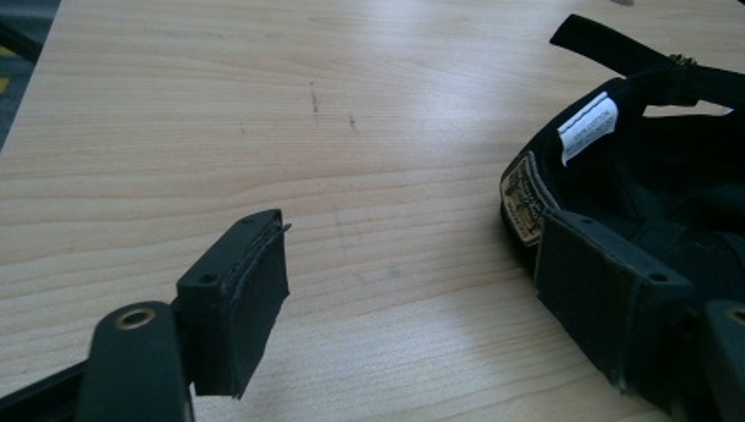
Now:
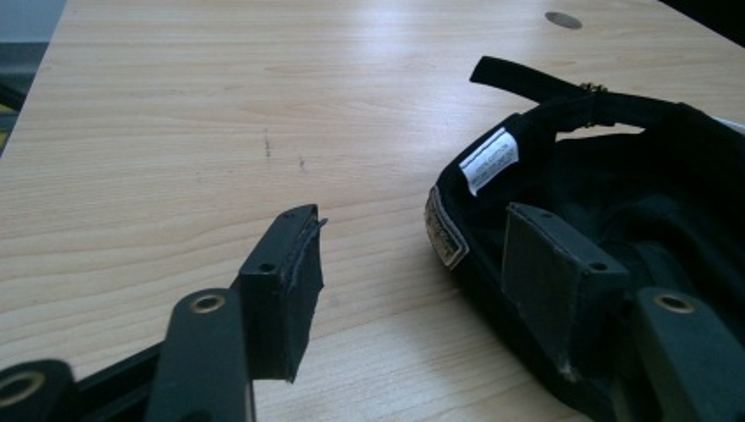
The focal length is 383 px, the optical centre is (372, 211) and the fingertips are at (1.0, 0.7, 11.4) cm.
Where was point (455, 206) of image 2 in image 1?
[550, 175]
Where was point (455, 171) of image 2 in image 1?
[552, 136]
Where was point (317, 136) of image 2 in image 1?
[366, 94]
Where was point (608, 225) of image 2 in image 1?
[675, 214]
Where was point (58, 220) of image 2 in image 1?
[92, 162]
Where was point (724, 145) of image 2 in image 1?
out of view
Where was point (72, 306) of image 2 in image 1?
[112, 257]
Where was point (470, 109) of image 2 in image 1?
[524, 80]
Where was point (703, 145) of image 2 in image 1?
out of view
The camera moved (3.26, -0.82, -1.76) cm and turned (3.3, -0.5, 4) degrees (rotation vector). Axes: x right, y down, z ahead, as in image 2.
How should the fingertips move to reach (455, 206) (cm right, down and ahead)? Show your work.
In image 1: (550, 175)
Lens distortion: small
With the camera's turn undone = (550, 175) rotated by (-3.3, 0.5, -4) degrees = (551, 185)
Shift in x = 551 − 455 = 96 px
Pixels from centre = 551 − 372 = 179 px
Depth = (focal length × move right − pixels from centre × move ahead) ÷ shift = (383 × 3.26 − 179 × (-1.76)) ÷ 96 = (1248.58 − (-315.04)) ÷ 96 = 1563.62 ÷ 96 = 16.3 cm
Right of the camera = (x − centre x) × depth ÷ focal length = (455 − 372) × 16.3 ÷ 383 = 3.5 cm
Down from the camera = (y − centre y) × depth ÷ focal length = (206 − 211) × 16.3 ÷ 383 = -0.2 cm
Offset = (right, down, depth) − fingertips = (3.5, -0.2, 16.3) − (1.0, 0.7, 11.4) = (2.5, -0.9, 4.9) cm
Between the fingers? no
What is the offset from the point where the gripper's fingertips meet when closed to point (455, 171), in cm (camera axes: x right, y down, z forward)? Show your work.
In image 1: (552, 136)
Lens distortion: small
With the camera's turn undone = (552, 136) rotated by (-3.3, 0.5, -4) degrees = (549, 146)
Shift in x = 549 − 455 = 94 px
Pixels from centre = 549 − 372 = 177 px
Depth = (focal length × move right − pixels from centre × move ahead) ÷ shift = (383 × 3.26 − 177 × (-1.76)) ÷ 94 = (1248.58 − (-311.52)) ÷ 94 = 1560.1 ÷ 94 = 16.6 cm
Right of the camera = (x − centre x) × depth ÷ focal length = (455 − 372) × 16.6 ÷ 383 = 3.6 cm
Down from the camera = (y − centre y) × depth ÷ focal length = (171 − 211) × 16.6 ÷ 383 = -1.7 cm
Offset = (right, down, depth) − fingertips = (3.6, -1.7, 16.6) − (1.0, 0.7, 11.4) = (2.6, -2.4, 5.2) cm
Between the fingers? no
